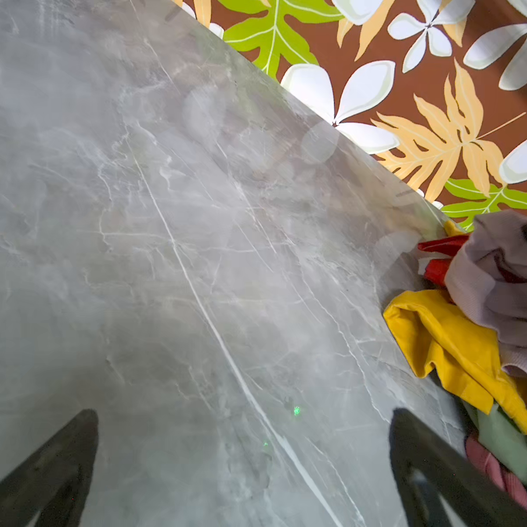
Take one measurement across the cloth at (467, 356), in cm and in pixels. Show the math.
Actual size ~ 7.5 cm
Edge pixels: (444, 388), (489, 329)
Size in the image = sqrt((489 - 444)**2 + (388 - 329)**2) = 74 px
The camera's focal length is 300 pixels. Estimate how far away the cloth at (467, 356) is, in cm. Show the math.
Depth = focal length * actual size / size in the image = 300 * 7.5 / 74 = 30.4 cm
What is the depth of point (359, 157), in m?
0.474
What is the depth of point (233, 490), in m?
0.167
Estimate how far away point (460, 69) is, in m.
0.430
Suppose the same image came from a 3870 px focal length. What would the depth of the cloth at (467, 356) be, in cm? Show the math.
Depth = focal length * actual size / size in the image = 3870 * 7.5 / 74 = 392.2 cm
